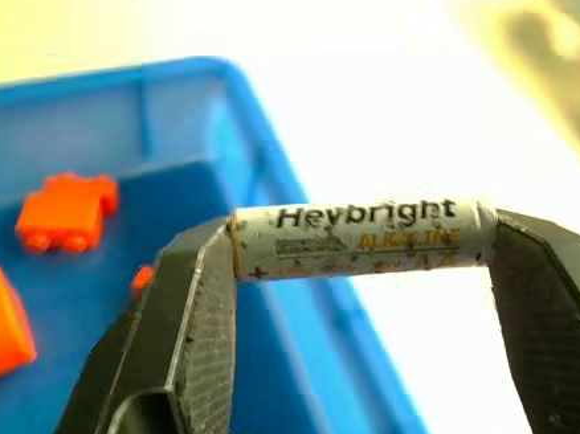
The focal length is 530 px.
1. The battery near 303,240 — how wide is it in reality?
12 mm
2. The length of the battery near 303,240 is what?
a: 46 mm
b: 28 mm
c: 76 mm
a: 46 mm
3. So how far away from us is the large shallow blue plastic bin near 180,131 in this picture?
a: 128 mm
b: 250 mm
c: 490 mm
b: 250 mm
4. Distance, the battery near 303,240 to the large shallow blue plastic bin near 180,131?
a: 509 mm
b: 171 mm
c: 295 mm
b: 171 mm
